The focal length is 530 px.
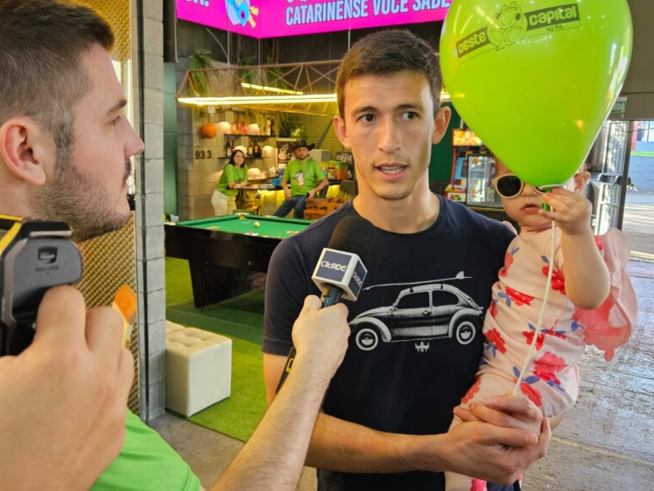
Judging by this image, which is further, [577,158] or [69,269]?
[577,158]

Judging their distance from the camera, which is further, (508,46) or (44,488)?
(508,46)

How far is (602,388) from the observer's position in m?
4.57

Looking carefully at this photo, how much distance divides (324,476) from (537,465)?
242 cm

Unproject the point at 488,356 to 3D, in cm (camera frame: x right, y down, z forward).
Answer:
(45, 31, 153)

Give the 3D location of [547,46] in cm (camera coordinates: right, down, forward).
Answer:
(46, -41, 114)

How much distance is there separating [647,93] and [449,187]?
3255 millimetres

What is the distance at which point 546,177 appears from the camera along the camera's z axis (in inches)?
49.0

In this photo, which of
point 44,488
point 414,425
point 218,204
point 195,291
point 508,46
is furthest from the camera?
point 218,204

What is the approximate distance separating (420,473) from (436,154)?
1072cm

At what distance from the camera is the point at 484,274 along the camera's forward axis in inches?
61.6

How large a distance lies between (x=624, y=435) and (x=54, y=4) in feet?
13.9

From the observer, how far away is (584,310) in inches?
58.6

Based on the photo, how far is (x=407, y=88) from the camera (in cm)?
152

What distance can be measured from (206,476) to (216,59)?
10.0 m

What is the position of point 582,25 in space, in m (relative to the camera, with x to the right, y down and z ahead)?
(0.52, -0.45, 1.12)

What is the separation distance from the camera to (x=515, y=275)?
4.91 ft

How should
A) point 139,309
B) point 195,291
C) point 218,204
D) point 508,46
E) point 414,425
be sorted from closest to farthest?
point 508,46 → point 414,425 → point 139,309 → point 195,291 → point 218,204

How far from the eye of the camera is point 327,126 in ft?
44.1

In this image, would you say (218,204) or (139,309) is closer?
(139,309)

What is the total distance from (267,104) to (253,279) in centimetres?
617

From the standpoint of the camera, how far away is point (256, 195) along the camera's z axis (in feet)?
39.0

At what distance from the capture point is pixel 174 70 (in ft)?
35.6
